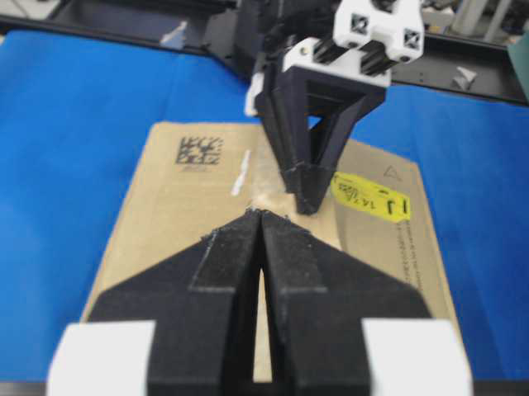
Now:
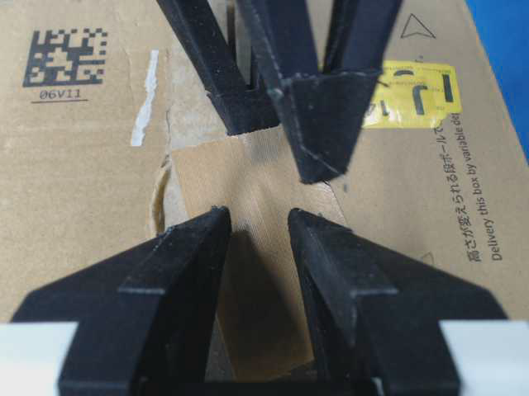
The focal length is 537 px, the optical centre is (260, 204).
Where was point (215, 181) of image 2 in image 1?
hidden
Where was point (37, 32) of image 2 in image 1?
[184, 138]
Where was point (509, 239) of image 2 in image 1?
[429, 282]
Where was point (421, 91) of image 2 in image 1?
[391, 204]
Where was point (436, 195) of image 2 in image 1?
[393, 253]
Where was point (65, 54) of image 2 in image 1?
[199, 149]
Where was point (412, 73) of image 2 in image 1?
[387, 193]
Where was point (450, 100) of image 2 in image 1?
[405, 212]
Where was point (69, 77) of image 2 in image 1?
[200, 160]
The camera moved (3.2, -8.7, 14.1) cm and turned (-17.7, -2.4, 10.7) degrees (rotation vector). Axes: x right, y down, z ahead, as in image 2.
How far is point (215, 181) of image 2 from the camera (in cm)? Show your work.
Same point in image 1: hidden, so can't triangulate
Depth ≈ 17.9 cm
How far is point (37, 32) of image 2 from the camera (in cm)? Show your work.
Same point in image 1: (184, 138)
Lens distortion: small
With the camera's turn undone = (184, 138) rotated by (17.7, 2.4, -10.7) degrees = (173, -26)
Disparity in x = 173 - 37 = 136 px
Pixels from centre = 173 - 260 = -87 px
Depth = (focal length · move right - pixels from centre · move ahead) / disparity = (537 · 3.2 - (-87) · 14.1) / 136 = (1718.4 - (-1226.7)) / 136 = 2945.1 / 136 = 21.7 cm
